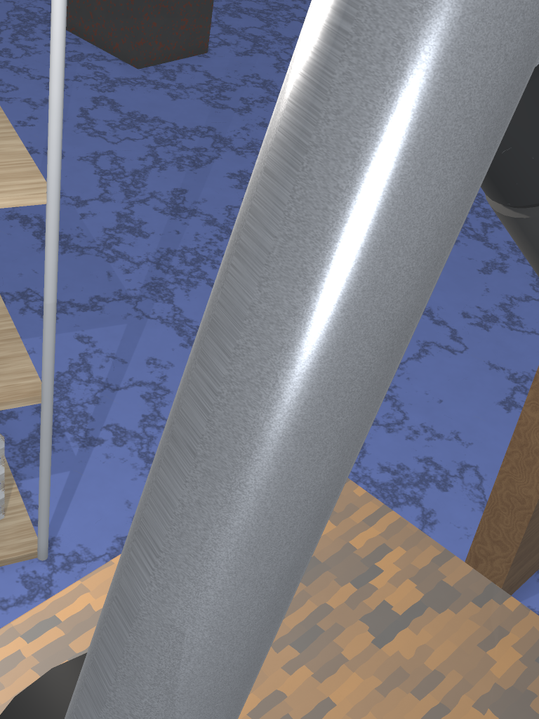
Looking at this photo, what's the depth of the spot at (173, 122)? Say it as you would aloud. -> one hundred eighteen inches
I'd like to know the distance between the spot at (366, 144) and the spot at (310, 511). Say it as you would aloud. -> five inches
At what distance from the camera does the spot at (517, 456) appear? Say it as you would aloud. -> sixty inches
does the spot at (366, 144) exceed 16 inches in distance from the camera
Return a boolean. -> false
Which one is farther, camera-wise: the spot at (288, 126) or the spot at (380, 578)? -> the spot at (380, 578)
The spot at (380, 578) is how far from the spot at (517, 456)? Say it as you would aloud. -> thirty-one inches
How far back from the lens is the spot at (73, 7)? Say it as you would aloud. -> one hundred thirty-two inches
